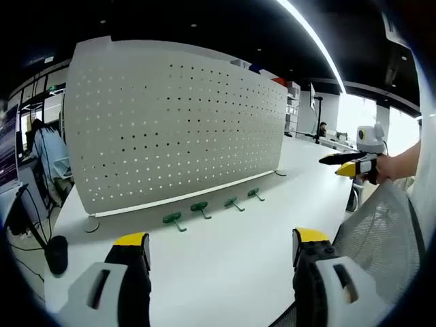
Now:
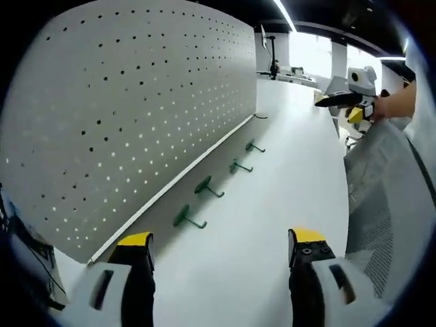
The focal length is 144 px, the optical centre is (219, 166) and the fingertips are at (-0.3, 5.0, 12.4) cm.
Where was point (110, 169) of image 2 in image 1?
[130, 168]
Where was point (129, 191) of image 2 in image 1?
[137, 188]
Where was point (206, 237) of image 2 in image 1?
[184, 240]
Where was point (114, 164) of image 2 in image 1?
[134, 166]
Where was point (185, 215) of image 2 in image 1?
[174, 218]
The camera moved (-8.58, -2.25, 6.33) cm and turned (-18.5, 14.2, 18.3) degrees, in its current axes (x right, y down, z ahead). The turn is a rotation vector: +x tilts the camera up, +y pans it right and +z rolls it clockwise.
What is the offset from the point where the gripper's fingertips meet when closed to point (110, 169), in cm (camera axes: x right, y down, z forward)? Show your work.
Match in image 1: (130, 168)
Lens distortion: too large to triangulate
Depth by eye ≈ 16.3 cm
Right of the camera ≈ -15.7 cm
Down from the camera ≈ 0.5 cm
Offset = (right, down, depth) − fingertips = (-15.7, 0.5, 16.3) − (-0.3, 5.0, 12.4) = (-15.4, -4.5, 3.9) cm
Between the fingers? no
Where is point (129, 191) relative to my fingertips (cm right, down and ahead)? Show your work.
Match in image 1: (137, 188)
Lens distortion: too large to triangulate
Depth by eye ≈ 20.3 cm
Right of the camera ≈ -14.9 cm
Down from the camera ≈ 4.0 cm
Offset = (right, down, depth) − fingertips = (-14.9, 4.0, 20.3) − (-0.3, 5.0, 12.4) = (-14.6, -1.0, 7.9) cm
Between the fingers? no
